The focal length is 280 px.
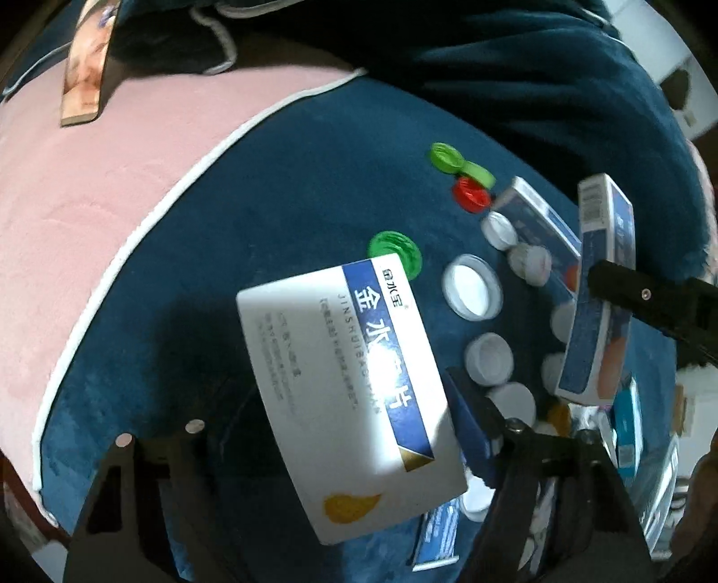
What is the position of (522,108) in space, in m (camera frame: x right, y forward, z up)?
(0.184, 0.210, 0.212)

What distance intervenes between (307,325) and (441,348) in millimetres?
91

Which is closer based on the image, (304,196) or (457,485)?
(457,485)

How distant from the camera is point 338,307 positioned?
85 millimetres

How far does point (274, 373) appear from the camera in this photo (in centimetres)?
7.8

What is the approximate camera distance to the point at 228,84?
6.44 inches

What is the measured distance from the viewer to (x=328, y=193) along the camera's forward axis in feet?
0.52

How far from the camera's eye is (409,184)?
0.601 feet

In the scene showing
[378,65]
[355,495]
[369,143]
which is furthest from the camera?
[378,65]

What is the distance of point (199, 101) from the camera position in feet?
0.49

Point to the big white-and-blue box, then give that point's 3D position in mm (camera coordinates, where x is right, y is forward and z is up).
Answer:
[341, 381], at (-5, 80, -25)

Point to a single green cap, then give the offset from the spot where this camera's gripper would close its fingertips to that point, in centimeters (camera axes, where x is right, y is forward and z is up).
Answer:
(407,250), offset (2.8, 2.2, 6.3)

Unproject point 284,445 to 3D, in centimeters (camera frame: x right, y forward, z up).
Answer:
(-2.2, 7.3, -4.5)

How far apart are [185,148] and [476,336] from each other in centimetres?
22.2

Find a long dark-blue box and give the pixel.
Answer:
[585,329]

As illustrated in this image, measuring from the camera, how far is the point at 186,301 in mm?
113

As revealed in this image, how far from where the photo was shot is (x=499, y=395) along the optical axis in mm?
137

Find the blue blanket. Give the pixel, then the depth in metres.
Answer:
(269, 180), 0.148 metres

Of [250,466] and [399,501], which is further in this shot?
[250,466]

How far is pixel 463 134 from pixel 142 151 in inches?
11.72

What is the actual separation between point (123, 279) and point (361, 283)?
0.401ft

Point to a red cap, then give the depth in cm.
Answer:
[471, 195], 18.8 cm
